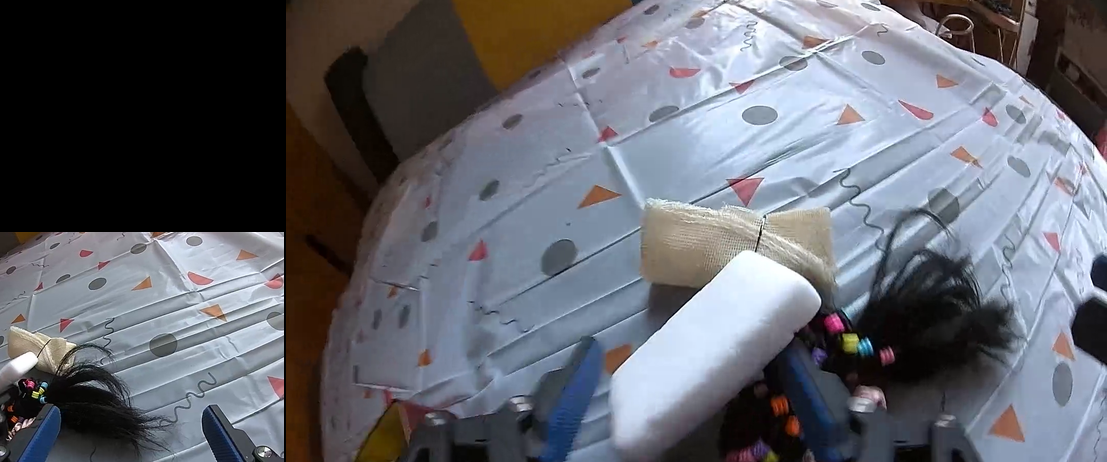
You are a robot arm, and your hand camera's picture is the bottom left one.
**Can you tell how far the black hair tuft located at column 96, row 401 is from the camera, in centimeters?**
The distance from the camera to the black hair tuft located at column 96, row 401 is 18.2 cm.

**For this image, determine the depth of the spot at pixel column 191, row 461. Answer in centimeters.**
The depth of the spot at pixel column 191, row 461 is 15.9 cm.

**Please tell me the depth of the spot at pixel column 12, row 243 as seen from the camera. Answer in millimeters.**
Seen from the camera, the spot at pixel column 12, row 243 lies at a depth of 716 mm.

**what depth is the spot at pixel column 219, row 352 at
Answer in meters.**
Measured from the camera, the spot at pixel column 219, row 352 is 0.212 m away.

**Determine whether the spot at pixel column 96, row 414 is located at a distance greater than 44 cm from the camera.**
no

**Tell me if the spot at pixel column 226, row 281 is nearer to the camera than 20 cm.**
no

